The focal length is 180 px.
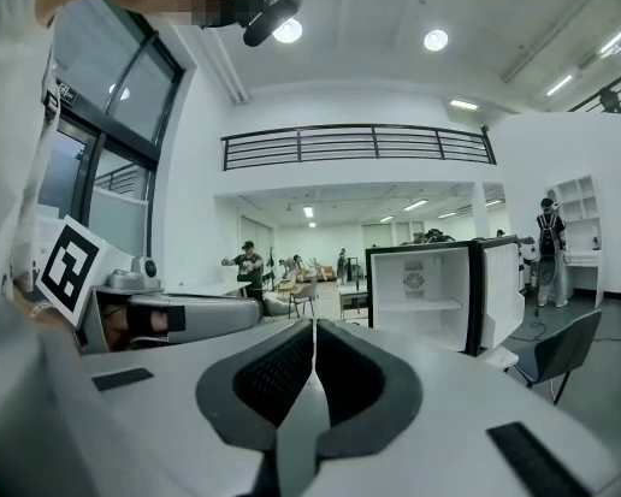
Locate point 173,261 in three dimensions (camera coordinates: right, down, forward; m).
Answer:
(-1.885, 0.213, 2.196)

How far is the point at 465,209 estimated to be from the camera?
12.378 feet

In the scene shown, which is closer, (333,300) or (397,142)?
(397,142)

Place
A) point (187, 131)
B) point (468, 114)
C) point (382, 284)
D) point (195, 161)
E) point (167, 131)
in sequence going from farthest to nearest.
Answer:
point (468, 114) > point (195, 161) > point (187, 131) > point (167, 131) > point (382, 284)

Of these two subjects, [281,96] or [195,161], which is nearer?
[195,161]

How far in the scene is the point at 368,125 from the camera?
9.993 ft

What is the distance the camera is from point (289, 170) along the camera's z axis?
10.157 ft

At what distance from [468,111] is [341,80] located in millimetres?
3363

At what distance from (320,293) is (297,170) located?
3033mm

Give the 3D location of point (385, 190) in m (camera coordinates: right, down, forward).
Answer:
(1.681, -1.275, 3.742)

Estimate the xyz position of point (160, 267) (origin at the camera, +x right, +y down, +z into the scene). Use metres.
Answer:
(-1.964, 0.287, 2.018)

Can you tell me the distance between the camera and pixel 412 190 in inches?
144.24

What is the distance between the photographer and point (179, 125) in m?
2.010

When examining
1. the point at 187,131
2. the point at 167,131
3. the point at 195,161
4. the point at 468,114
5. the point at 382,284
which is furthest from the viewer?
the point at 468,114

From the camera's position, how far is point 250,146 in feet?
10.723

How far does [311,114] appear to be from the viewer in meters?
3.133

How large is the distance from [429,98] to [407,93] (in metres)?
0.563

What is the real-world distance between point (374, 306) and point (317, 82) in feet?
14.328

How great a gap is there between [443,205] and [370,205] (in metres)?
2.104

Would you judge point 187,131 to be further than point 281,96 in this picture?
No

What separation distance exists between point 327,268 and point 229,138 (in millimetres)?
4087

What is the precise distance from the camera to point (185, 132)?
7.130 feet

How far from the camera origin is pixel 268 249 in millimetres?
5491
